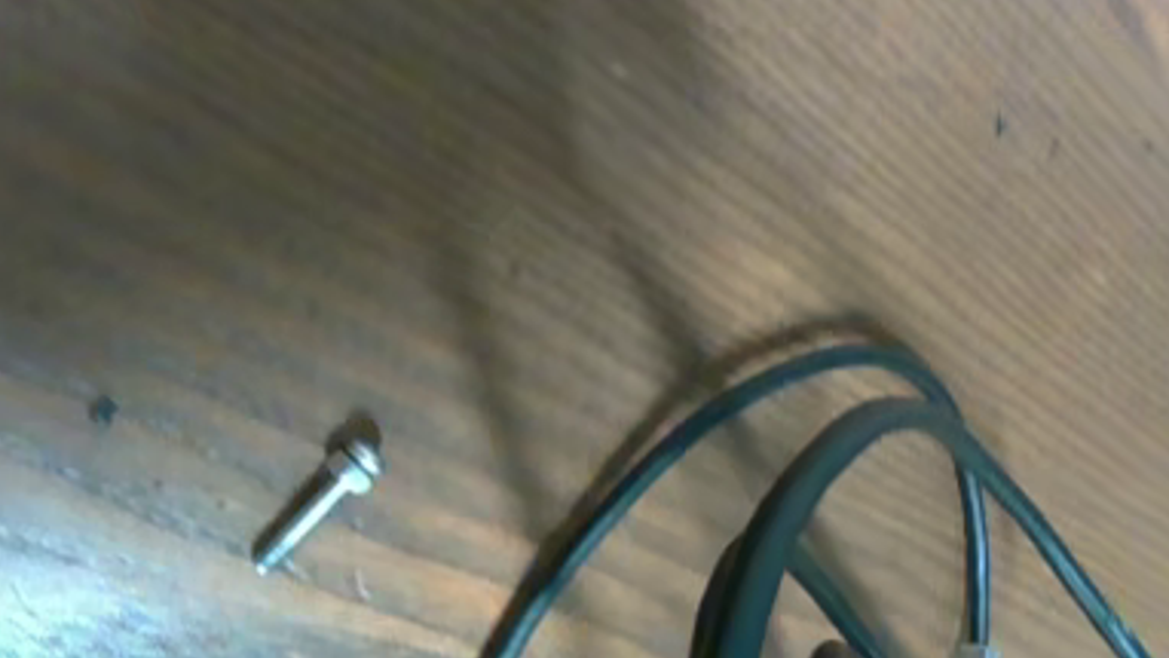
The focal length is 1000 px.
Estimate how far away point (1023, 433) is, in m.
0.239
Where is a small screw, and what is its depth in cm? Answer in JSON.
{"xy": [350, 472], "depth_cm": 14.4}
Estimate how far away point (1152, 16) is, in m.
0.239
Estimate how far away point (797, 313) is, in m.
0.191
